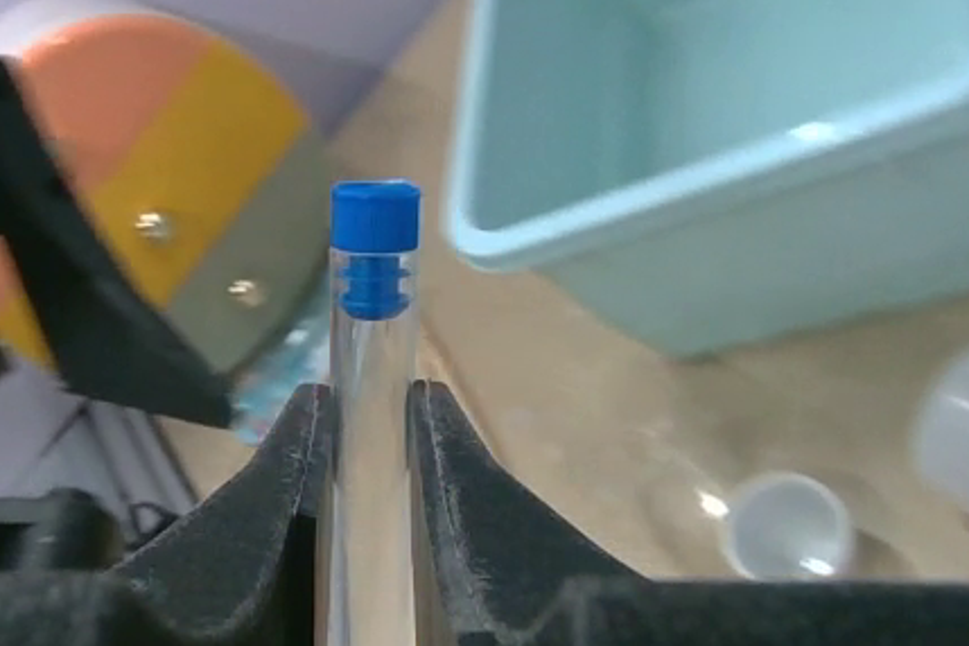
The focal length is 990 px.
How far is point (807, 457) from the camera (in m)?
0.40
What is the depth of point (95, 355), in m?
0.28
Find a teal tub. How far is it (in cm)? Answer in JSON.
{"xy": [769, 37], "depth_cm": 53.0}
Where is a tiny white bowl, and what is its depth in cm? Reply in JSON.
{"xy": [787, 538], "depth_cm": 36.7}
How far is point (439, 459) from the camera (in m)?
0.11
